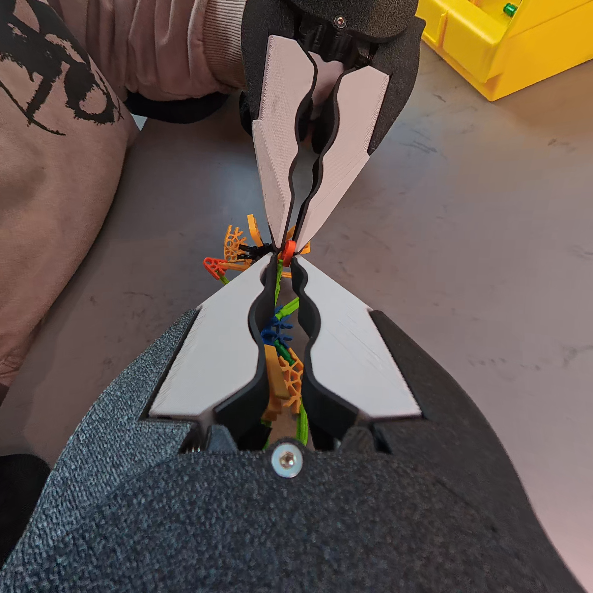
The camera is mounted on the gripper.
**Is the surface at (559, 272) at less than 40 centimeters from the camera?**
yep

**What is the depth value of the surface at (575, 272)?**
16.5 centimeters

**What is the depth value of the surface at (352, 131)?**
13.7 centimeters

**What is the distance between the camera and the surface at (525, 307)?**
16.4 centimeters

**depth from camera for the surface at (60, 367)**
23.0 centimeters

